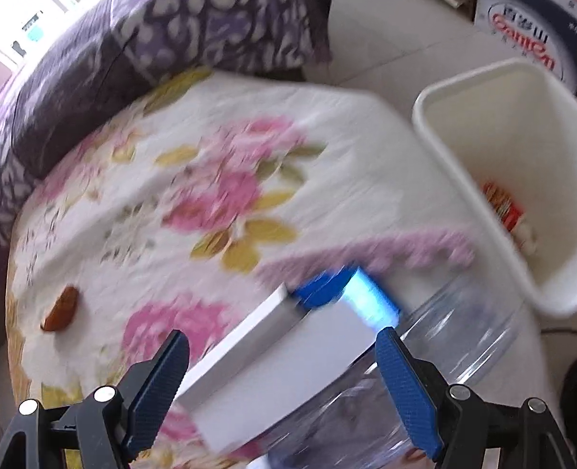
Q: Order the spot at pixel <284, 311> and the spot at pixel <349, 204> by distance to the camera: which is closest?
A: That's the spot at pixel <284, 311>.
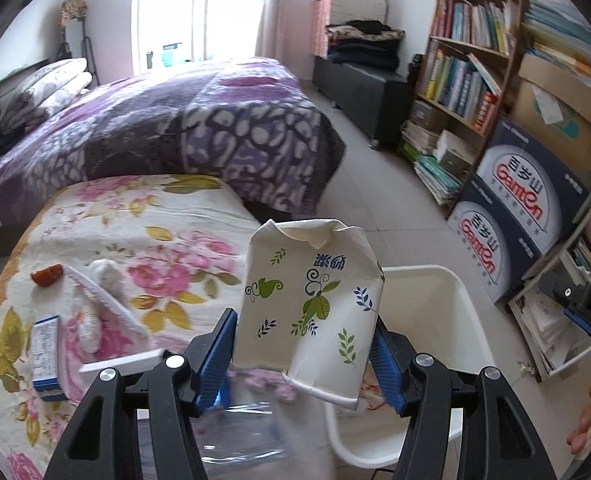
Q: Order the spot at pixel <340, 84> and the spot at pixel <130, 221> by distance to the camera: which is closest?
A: That's the spot at pixel <130, 221>.
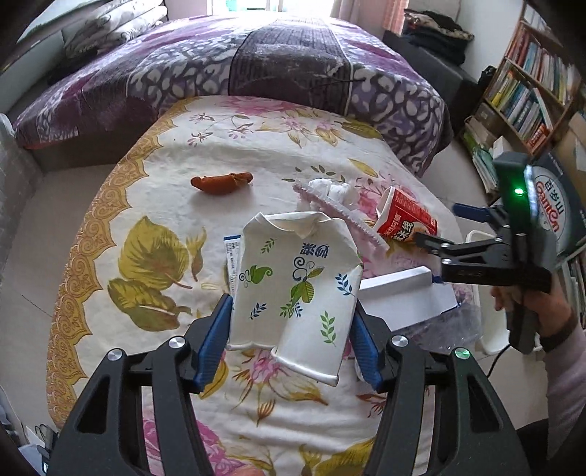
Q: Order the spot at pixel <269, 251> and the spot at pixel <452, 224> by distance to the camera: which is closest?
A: That's the spot at pixel <269, 251>.
